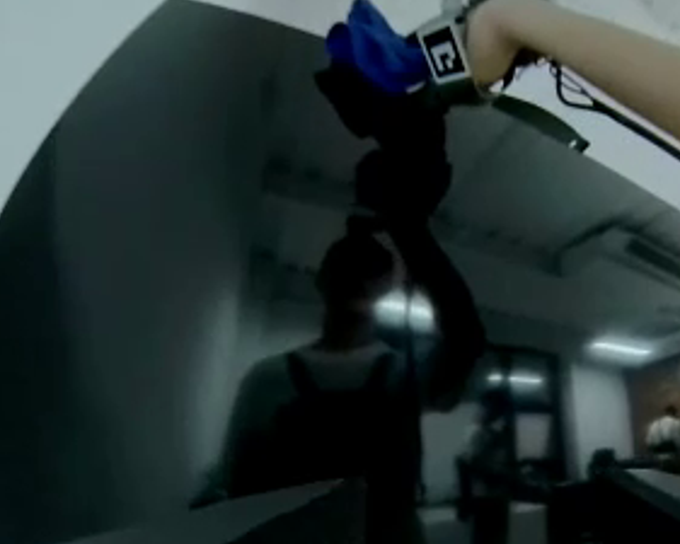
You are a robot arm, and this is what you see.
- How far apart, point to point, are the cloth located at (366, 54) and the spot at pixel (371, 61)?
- ~10 millimetres
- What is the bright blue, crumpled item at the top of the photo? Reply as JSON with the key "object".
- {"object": "cloth"}
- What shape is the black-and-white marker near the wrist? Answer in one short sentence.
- The marker is square.
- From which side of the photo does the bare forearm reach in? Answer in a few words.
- The right side
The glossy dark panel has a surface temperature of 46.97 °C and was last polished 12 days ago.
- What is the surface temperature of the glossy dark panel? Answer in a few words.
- 46.97 °C
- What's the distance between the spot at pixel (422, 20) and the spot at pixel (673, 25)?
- Around 1162 millimetres, point to point.
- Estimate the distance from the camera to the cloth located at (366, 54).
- Roughly 369 millimetres.
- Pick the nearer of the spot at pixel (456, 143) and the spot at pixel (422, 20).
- The spot at pixel (456, 143) sits closer.
